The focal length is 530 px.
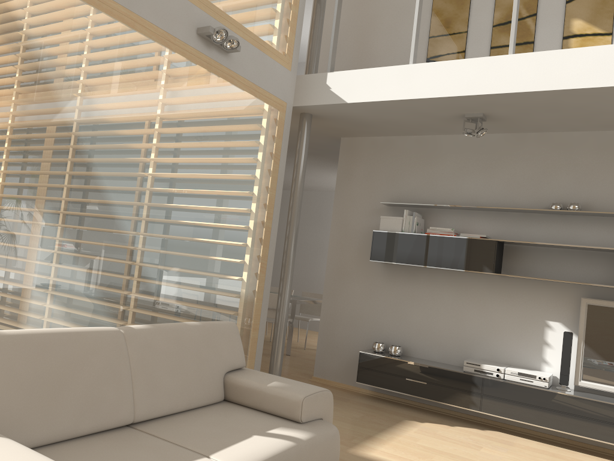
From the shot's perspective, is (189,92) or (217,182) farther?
(217,182)

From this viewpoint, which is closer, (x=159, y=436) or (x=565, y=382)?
(x=159, y=436)

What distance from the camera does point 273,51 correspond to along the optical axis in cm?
469

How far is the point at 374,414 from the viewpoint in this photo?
470 cm

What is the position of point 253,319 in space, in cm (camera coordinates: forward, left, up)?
(471, 48, -79)

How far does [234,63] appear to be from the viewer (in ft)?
13.9

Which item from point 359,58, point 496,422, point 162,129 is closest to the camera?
point 162,129

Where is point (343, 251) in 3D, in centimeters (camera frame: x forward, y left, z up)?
(579, -40, -23)

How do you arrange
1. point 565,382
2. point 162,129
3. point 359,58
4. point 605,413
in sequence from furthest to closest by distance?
point 359,58
point 565,382
point 605,413
point 162,129

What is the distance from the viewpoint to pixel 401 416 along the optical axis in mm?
4751

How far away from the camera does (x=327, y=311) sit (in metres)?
5.81

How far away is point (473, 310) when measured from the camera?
5.01 meters

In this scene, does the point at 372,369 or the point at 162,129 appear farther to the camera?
the point at 372,369

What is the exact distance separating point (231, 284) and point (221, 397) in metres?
1.57

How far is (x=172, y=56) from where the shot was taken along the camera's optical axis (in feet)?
12.1

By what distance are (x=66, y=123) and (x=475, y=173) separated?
3681 mm

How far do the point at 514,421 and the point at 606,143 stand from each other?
101 inches

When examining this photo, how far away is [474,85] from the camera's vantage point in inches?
163

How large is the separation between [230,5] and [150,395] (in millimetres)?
3040

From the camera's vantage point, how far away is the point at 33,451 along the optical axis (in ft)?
5.40

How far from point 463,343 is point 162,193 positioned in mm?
3111

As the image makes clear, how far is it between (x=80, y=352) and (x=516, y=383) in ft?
11.8

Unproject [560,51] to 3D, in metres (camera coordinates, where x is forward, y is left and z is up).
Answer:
(3.84, -1.84, 1.29)
